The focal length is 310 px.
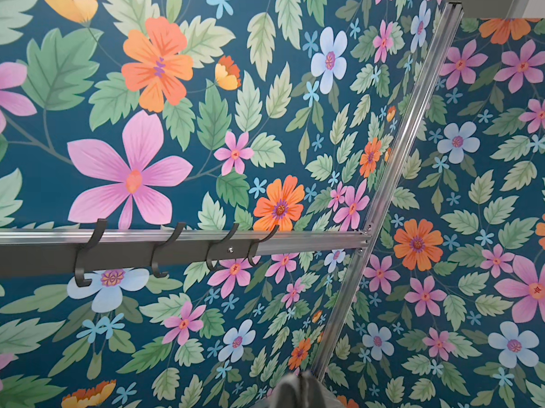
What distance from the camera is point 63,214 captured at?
13.07 inches

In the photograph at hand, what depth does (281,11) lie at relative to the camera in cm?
40.0

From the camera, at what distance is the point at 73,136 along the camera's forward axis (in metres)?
0.312

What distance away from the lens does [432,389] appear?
670 millimetres

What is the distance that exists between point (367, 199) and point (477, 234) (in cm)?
25.3

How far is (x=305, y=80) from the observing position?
0.469 meters

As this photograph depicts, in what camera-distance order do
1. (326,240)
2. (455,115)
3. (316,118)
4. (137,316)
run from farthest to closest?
(455,115) → (326,240) → (316,118) → (137,316)

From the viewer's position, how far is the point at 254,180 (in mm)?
477

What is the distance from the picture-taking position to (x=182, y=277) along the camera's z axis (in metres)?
0.461

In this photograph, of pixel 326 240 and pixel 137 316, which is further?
pixel 326 240

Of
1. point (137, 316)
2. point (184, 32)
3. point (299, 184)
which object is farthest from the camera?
point (299, 184)

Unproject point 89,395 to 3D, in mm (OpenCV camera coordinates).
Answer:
(-239, 239, 424)

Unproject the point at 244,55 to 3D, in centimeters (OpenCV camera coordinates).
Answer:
(-3.1, -16.8, 39.1)

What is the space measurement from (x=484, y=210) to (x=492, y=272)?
12.6cm

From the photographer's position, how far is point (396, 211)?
756 mm

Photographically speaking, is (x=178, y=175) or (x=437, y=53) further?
(x=437, y=53)

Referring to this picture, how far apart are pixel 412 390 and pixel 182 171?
2.350 ft

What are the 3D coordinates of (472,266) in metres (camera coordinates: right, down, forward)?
(0.439, 0.128, 0.627)

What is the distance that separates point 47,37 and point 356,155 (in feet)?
1.676

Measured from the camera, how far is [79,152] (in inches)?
12.58

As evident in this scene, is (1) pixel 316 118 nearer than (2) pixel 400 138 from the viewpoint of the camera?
Yes

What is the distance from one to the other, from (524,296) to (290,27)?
0.636m

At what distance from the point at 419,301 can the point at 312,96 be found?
523 mm
